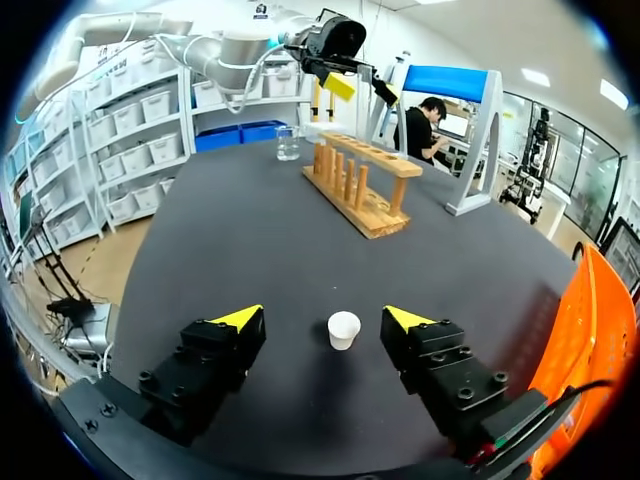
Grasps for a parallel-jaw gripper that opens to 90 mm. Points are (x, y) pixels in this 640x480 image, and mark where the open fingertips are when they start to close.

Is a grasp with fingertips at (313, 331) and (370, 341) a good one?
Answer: Yes

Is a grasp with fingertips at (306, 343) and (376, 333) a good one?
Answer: Yes

